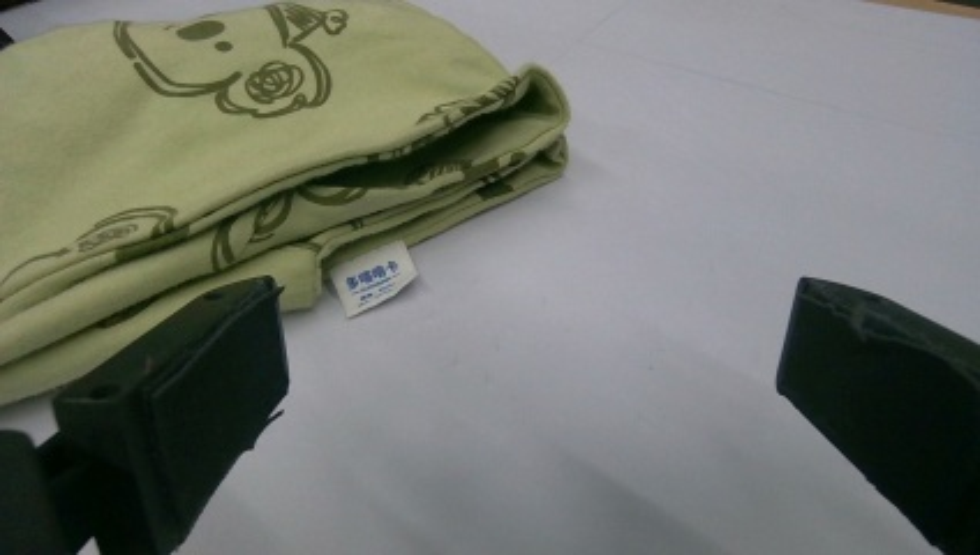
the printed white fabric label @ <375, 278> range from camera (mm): 158
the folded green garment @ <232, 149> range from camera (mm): 154
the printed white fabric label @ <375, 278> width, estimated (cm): 2.5
